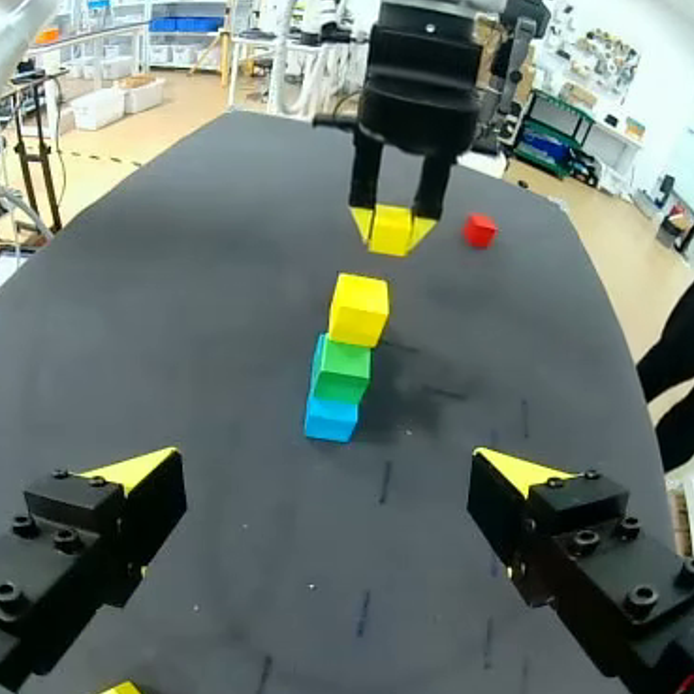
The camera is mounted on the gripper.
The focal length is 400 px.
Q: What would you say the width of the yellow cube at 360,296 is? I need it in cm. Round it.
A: 3
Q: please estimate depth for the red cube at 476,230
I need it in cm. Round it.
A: 47
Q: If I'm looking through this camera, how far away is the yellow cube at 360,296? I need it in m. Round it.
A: 0.23
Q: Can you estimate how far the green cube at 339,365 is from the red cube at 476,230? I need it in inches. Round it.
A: 13
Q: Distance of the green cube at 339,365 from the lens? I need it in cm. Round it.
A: 23
